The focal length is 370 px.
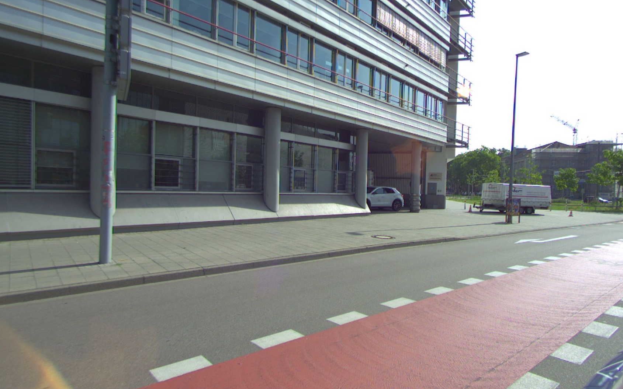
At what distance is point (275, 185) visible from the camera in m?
14.1

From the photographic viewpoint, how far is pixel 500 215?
22.2 meters

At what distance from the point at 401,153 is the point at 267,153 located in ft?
57.8

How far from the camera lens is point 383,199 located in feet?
75.4

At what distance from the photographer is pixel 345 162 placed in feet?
67.0

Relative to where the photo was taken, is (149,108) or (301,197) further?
(301,197)

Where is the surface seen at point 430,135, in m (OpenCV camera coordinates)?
(7.34, -3.54, 22.52)

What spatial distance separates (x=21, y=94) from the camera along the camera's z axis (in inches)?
354

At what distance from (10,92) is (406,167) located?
2516 cm

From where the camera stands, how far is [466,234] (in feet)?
42.6

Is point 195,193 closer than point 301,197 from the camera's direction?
Yes

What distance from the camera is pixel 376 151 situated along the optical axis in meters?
29.6

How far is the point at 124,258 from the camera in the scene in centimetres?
697

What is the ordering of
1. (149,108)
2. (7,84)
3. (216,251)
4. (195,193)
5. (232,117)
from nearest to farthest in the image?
1. (216,251)
2. (7,84)
3. (149,108)
4. (195,193)
5. (232,117)

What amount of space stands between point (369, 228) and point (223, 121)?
631 cm

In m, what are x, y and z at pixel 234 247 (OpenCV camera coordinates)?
(-1.76, 1.17, 8.38)

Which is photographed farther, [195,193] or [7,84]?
[195,193]

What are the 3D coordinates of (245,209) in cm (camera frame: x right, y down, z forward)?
(-239, 51, 1331)

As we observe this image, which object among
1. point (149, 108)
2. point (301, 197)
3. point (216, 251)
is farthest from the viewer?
point (301, 197)

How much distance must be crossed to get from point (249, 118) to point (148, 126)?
12.7 feet

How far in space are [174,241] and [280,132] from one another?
670cm

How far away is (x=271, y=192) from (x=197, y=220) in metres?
3.32

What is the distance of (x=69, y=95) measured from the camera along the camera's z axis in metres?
9.70
